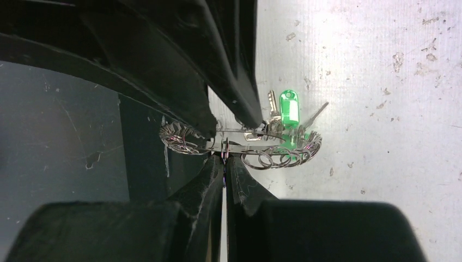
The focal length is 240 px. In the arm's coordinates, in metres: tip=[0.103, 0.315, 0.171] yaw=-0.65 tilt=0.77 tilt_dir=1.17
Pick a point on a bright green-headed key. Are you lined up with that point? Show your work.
Bright green-headed key: pixel (289, 96)
Where the gripper would land if lowered straight down: (255, 127)
Error right in the image ≈ 0.041 m
Error up in the image ≈ 0.040 m
Image right, in the arm's axes = (cos(yaw), sin(yaw)) = (cos(-0.65), sin(-0.65)) = (0.796, -0.605)
Image up, in the arm's axes = (-sin(yaw), cos(yaw)) = (0.605, 0.796)
Move = error right × image right + error up × image up = 0.041 × (0.796, -0.605) + 0.040 × (0.605, 0.796) = (0.057, 0.007) m
New position = tip + move = (0.103, 0.315) + (0.057, 0.007) = (0.160, 0.322) m
Distance to move = √(0.057² + 0.007²) = 0.057 m
Lined up (within 0.02 m)? 0.057 ≥ 0.02, so no
